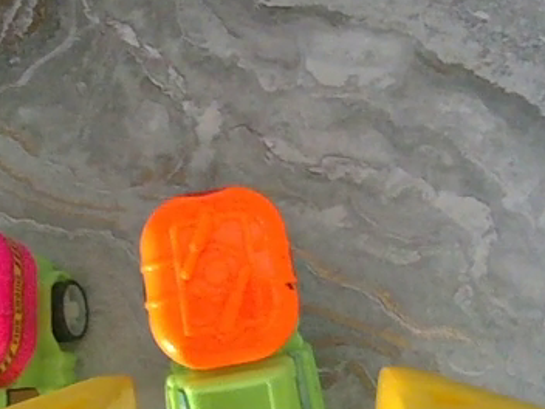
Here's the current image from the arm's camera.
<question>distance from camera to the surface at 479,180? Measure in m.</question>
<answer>0.133 m</answer>
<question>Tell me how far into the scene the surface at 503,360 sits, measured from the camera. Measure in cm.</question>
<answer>12.5 cm</answer>
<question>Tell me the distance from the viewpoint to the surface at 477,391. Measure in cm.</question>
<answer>8.5 cm</answer>
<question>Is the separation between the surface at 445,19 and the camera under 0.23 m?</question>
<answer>Yes</answer>
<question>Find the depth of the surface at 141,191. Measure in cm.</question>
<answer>13.9 cm</answer>
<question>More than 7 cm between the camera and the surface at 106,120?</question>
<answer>Yes</answer>
